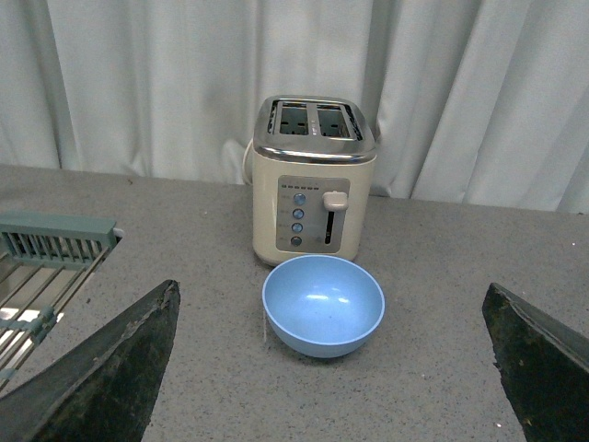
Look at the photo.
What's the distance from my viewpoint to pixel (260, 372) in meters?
0.381 metres.
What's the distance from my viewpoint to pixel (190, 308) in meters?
0.452 metres.
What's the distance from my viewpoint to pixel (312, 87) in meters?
0.627 metres.
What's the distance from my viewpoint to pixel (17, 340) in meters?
0.454 metres.
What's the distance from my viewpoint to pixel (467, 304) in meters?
0.485 metres.
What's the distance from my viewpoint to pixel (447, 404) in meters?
0.360 metres.
